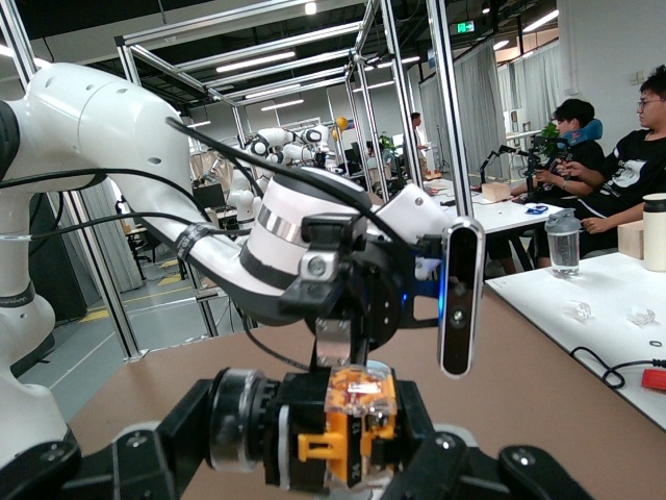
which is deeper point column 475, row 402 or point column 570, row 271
point column 570, row 271
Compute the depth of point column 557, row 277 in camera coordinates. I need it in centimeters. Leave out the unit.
122.3
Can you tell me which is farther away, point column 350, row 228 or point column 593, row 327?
point column 593, row 327
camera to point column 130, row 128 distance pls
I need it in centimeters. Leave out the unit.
40.3
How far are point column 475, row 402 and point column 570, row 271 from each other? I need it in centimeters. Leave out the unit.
67.1
